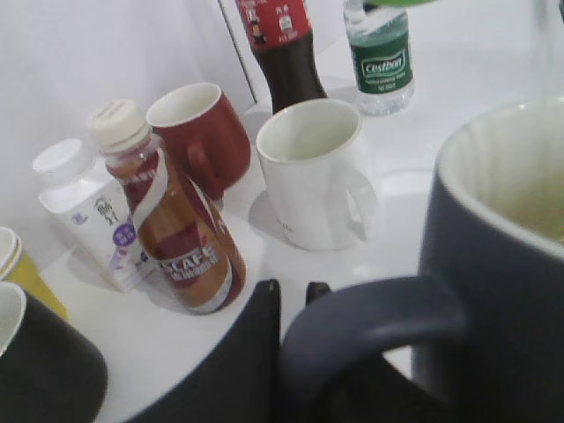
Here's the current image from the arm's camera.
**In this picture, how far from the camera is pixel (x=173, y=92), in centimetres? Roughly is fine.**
44 centimetres

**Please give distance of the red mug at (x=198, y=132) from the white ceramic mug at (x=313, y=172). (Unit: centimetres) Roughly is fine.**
15 centimetres

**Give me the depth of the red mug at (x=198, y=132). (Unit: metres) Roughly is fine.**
0.40 metres

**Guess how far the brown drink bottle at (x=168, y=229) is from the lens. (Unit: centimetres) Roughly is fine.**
28 centimetres

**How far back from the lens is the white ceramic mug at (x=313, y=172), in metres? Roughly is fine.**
0.29 metres

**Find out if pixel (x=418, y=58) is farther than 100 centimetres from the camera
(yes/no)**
No

